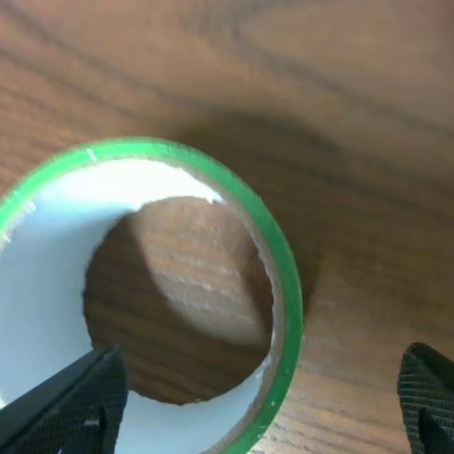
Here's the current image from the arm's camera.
In this image, the tape roll seen at (22, 320) sits on the gripper's left.
To be level with the tape roll seen at (22, 320), the gripper must still advance 2.5 cm.
